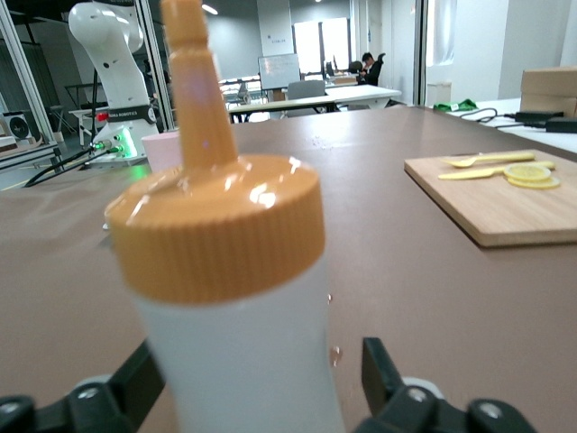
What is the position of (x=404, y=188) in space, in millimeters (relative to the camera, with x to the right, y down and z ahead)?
(181, -46, 554)

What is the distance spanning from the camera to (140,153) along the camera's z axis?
994mm

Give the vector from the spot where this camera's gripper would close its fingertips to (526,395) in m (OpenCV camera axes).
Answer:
(0.148, 0.043, 0.036)

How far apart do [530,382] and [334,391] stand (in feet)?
0.387

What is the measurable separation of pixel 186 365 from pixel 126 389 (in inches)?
1.80

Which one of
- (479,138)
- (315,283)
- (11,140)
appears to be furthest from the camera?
(11,140)

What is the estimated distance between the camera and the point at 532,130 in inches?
35.02

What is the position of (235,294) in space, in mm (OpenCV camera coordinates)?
(-11, 16, 71)

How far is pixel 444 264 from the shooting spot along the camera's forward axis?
0.339 m

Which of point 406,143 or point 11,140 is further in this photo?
point 11,140

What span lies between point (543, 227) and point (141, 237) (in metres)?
0.402

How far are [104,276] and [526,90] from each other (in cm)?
127.9

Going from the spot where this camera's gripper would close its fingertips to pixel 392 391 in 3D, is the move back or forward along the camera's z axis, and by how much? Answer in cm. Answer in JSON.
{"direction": "back", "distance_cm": 5.1}

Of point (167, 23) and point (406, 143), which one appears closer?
point (167, 23)

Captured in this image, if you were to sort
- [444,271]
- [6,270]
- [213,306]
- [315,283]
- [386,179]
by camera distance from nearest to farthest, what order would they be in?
1. [213,306]
2. [315,283]
3. [444,271]
4. [6,270]
5. [386,179]

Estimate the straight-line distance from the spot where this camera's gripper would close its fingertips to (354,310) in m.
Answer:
0.140

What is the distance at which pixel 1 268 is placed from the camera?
1.395 feet

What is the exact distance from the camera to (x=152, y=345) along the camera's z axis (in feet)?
0.302

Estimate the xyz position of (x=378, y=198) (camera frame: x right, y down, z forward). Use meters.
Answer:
(0.132, -0.029, 0.526)

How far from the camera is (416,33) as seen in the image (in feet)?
4.881

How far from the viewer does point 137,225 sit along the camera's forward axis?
0.068 metres

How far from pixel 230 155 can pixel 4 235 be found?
614 millimetres

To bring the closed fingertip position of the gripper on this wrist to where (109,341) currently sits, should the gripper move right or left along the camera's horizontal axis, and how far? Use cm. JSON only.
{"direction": "left", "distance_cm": 13.6}

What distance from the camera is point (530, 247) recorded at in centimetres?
35.0

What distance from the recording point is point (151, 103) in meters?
1.023

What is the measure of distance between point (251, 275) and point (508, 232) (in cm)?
36.1

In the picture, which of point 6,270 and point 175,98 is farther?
point 6,270
